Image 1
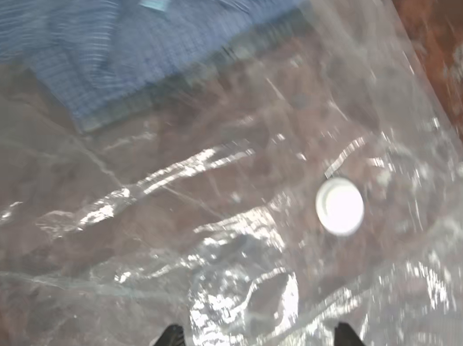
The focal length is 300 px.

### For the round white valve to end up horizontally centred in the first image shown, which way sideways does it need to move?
Left.

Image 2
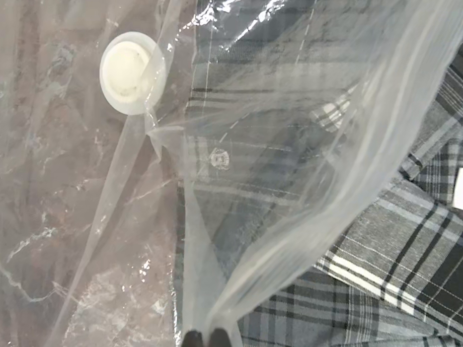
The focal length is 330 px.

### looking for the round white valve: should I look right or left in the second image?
Left.

